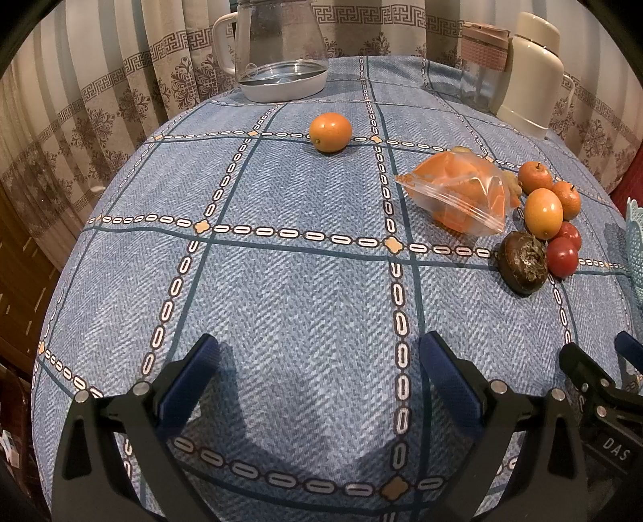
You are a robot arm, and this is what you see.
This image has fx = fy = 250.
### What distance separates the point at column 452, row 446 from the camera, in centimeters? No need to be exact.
8

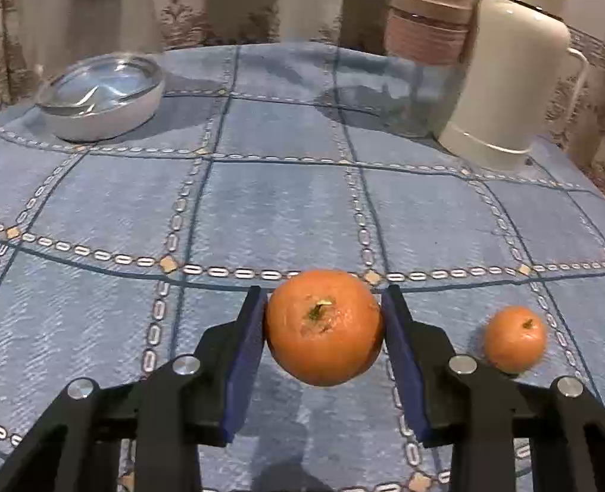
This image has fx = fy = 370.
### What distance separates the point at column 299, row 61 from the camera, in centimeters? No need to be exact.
42

